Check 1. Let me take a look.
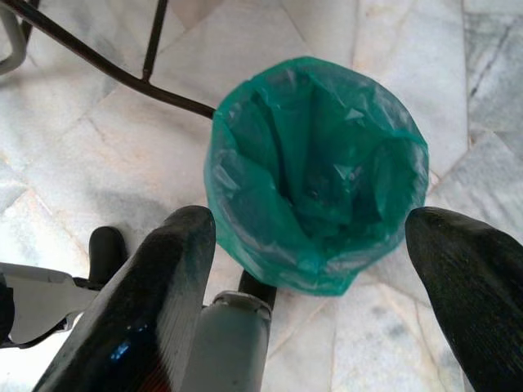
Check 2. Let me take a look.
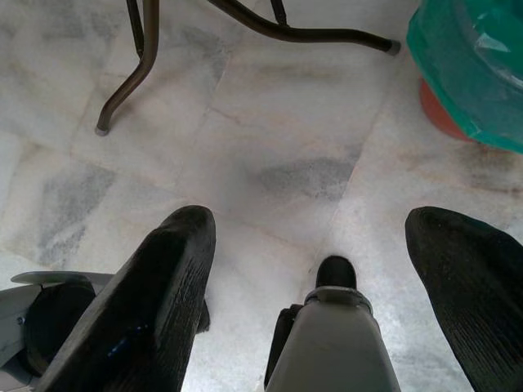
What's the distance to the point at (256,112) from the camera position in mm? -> 673 mm
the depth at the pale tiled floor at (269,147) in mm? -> 660 mm
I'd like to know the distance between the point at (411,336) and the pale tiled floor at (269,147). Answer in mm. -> 428 mm
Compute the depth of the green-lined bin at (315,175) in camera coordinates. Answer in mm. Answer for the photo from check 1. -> 571 mm
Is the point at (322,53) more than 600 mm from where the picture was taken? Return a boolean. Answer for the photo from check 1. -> True
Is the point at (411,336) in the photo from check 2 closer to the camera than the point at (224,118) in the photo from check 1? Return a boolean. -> False
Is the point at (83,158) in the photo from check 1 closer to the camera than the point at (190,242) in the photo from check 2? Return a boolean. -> False
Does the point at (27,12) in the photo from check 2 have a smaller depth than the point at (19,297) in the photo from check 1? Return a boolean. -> False
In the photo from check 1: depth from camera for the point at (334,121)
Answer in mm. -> 467 mm
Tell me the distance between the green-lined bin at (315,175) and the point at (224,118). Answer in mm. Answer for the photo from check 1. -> 211 mm
